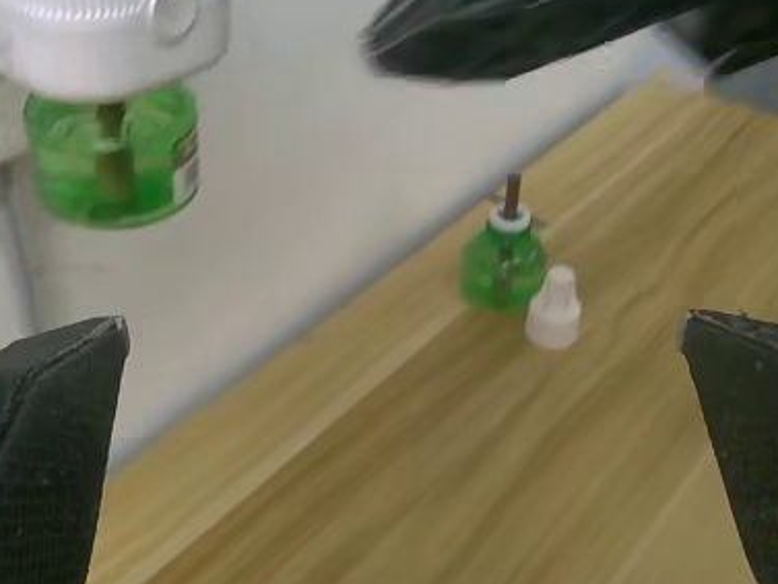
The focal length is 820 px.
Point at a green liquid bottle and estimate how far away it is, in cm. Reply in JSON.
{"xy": [502, 267], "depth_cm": 43.6}
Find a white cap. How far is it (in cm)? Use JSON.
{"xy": [554, 312], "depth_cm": 42.7}
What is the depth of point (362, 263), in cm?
48.7
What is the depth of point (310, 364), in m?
0.443
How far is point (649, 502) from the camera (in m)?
0.360
